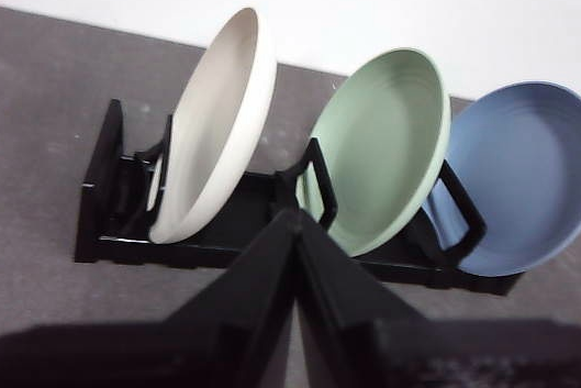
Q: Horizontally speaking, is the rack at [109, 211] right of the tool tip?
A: No
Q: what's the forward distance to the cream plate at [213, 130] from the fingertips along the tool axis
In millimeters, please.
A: ~289 mm
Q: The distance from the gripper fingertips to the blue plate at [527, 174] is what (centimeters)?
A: ~43.3 cm
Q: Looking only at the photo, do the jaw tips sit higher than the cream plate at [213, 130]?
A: No
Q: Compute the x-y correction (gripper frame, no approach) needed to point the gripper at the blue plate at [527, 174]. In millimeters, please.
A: 228 mm right and 146 mm down
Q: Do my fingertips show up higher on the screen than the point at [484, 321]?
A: Yes
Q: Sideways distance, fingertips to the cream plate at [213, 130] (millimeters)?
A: 69 mm left
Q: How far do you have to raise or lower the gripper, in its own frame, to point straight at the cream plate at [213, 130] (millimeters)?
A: 81 mm down
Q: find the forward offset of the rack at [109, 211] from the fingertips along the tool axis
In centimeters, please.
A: ~26.1 cm
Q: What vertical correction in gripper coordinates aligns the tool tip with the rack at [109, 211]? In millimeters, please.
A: 143 mm down
